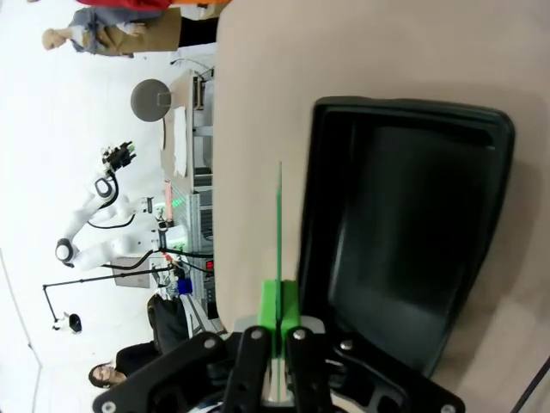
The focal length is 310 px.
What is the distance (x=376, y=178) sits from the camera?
19.8cm

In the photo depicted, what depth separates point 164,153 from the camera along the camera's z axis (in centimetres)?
206.6

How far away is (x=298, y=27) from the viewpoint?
260mm

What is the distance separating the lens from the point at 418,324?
17.2 cm

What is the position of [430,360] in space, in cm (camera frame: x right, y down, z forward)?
(8.4, 7.7, 13.7)

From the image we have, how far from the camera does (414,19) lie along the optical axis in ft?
0.488

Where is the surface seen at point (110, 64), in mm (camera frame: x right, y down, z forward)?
(-1541, -1418, 2372)

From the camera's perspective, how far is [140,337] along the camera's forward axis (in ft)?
9.200

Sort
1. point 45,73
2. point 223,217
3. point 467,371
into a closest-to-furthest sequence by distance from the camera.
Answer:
point 467,371 < point 223,217 < point 45,73

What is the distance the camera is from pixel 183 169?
1446mm

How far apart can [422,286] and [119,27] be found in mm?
2270

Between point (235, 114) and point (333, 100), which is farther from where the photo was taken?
point (235, 114)

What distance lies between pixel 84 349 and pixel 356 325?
3.492 meters

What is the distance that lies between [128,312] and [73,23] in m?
2.616

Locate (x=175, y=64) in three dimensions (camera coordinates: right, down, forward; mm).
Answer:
(-948, -1453, 2626)

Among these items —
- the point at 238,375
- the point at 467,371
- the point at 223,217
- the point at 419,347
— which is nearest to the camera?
the point at 238,375

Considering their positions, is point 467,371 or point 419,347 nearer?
point 467,371

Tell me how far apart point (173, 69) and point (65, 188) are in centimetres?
152.1

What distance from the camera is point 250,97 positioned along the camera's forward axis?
370mm

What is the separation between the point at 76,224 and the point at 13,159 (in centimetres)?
172.5

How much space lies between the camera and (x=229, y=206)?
47.5 centimetres

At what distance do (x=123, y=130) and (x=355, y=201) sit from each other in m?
2.828

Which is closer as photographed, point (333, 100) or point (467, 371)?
point (467, 371)
